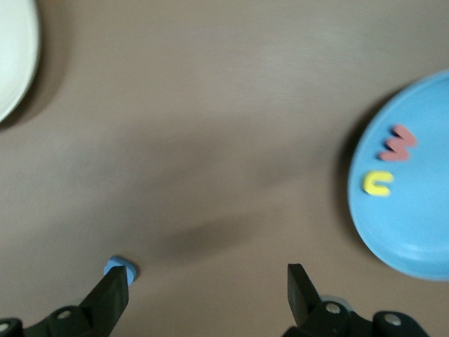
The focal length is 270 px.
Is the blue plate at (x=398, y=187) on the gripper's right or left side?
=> Right
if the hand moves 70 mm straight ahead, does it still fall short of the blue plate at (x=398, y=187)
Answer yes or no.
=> Yes
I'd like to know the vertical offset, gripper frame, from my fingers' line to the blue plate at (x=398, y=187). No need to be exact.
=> Up by 30 mm
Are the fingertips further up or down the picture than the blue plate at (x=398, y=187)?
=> Down
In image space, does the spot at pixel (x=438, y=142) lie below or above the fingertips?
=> Above
